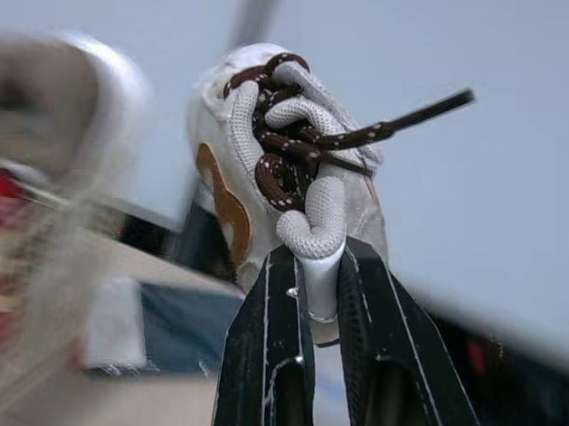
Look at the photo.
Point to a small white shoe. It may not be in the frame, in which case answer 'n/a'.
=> (295, 149)
